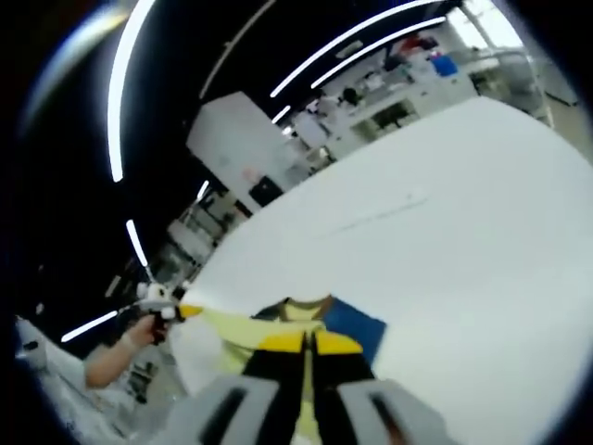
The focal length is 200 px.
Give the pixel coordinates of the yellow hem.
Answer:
[243, 324]

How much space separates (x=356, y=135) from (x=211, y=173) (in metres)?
2.618

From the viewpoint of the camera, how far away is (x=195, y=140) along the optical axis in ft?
8.749

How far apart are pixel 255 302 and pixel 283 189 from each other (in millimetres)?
2648

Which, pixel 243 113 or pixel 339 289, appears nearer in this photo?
pixel 339 289

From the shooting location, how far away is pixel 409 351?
0.567ft

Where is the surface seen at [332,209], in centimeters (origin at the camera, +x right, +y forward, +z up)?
(8.3, 60.2, 9.5)

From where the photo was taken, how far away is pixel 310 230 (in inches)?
23.36

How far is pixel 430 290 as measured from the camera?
0.209 metres

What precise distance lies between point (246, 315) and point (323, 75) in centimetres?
664.8

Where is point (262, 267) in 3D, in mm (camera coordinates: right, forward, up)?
(-148, 653, -97)

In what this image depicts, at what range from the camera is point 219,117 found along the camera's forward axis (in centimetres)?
232.9

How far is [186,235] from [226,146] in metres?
3.524

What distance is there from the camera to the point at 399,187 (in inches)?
16.57

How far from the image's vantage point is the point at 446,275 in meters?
0.203

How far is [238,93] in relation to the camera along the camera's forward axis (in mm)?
2654

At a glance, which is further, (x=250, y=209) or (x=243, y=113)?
(x=250, y=209)

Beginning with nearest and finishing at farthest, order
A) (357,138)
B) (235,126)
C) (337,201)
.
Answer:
1. (337,201)
2. (357,138)
3. (235,126)
